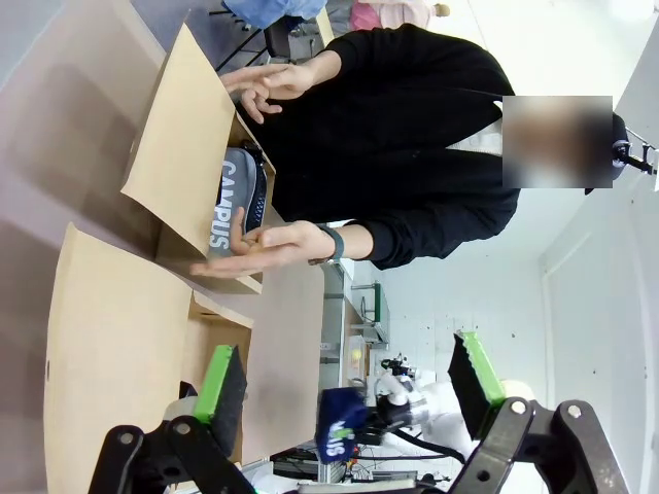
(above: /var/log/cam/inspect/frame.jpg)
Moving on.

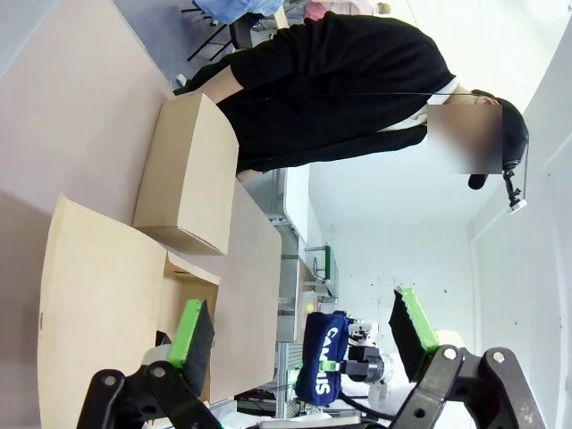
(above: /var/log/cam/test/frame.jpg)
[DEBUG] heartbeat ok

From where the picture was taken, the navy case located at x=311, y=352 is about 625 millimetres away.
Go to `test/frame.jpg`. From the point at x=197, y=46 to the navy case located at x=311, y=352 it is 2288 millimetres.
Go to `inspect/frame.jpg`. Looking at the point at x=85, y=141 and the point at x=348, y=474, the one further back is the point at x=348, y=474.
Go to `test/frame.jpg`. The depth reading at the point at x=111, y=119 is 412 millimetres.
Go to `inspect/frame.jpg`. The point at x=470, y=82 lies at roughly 671 millimetres from the camera.
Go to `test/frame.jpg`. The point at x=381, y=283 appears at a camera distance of 3633 millimetres.
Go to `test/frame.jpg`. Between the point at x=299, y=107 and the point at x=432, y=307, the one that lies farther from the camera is the point at x=432, y=307.
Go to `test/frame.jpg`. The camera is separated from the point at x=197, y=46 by 2136 millimetres.
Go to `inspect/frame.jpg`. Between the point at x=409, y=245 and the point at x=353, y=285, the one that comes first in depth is the point at x=409, y=245.
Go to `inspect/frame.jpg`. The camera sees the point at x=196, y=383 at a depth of 548 millimetres.
